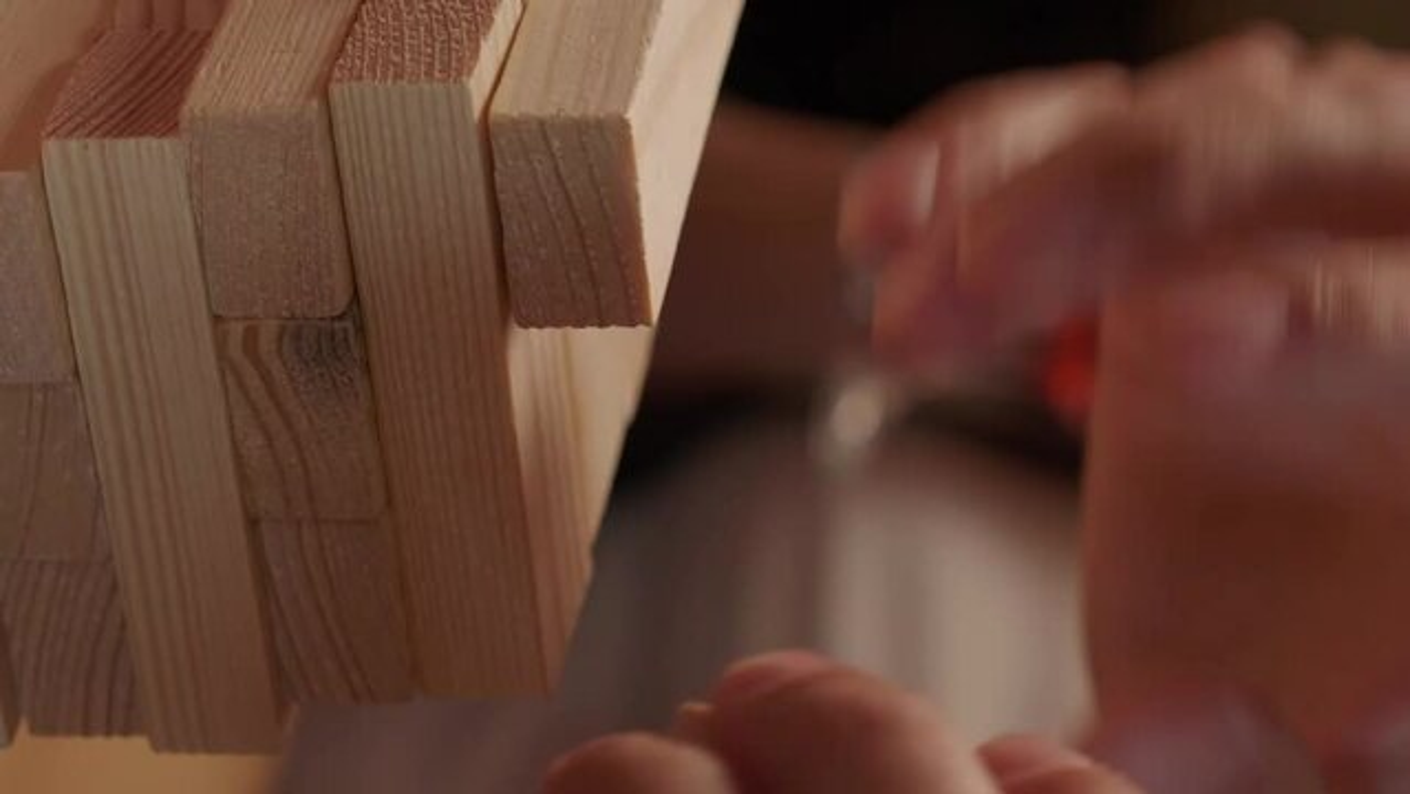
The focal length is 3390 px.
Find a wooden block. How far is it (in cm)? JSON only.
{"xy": [157, 395], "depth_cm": 36.3}
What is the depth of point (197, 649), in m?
0.38
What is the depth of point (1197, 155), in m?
0.36
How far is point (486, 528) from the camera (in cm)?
37.0
